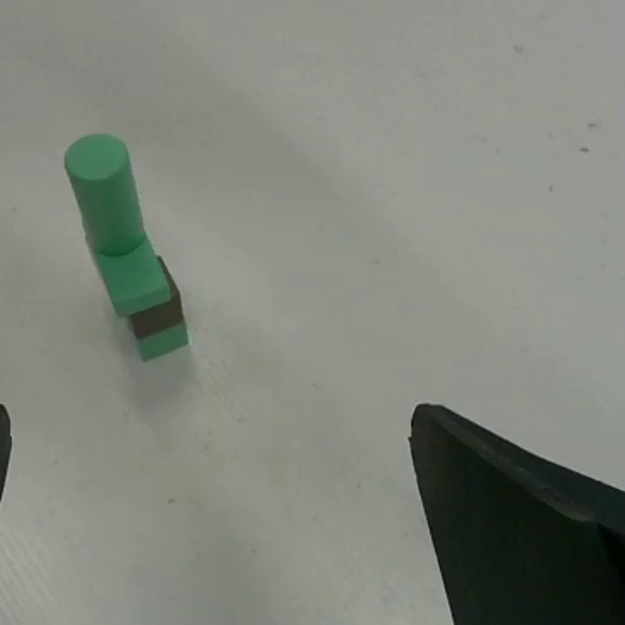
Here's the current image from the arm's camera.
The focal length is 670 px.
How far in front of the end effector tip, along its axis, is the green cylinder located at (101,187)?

15.6 cm.

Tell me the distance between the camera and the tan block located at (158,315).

35.6 cm.

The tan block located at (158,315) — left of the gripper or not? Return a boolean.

True

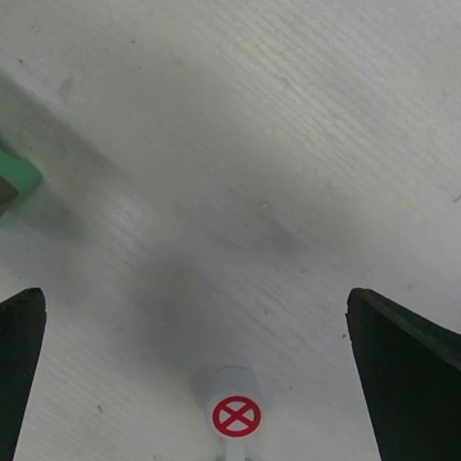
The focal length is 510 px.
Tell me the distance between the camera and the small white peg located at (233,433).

18.8 cm.

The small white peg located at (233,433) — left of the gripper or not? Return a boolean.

False

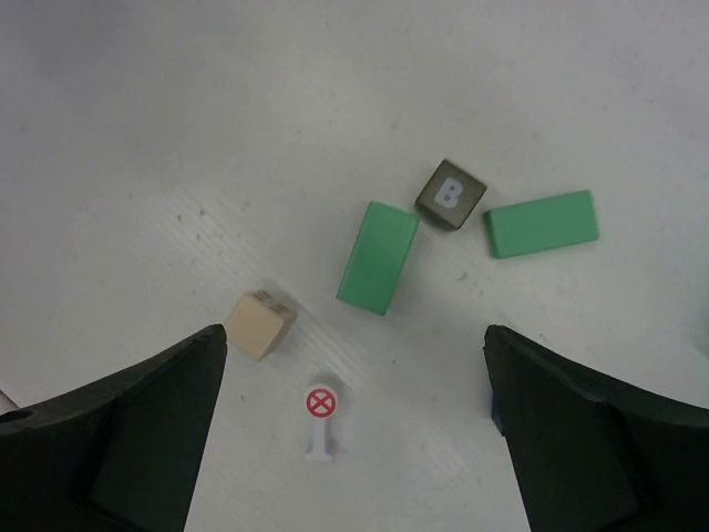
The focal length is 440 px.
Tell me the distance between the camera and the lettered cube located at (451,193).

23.8 cm.

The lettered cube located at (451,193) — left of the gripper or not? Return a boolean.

False

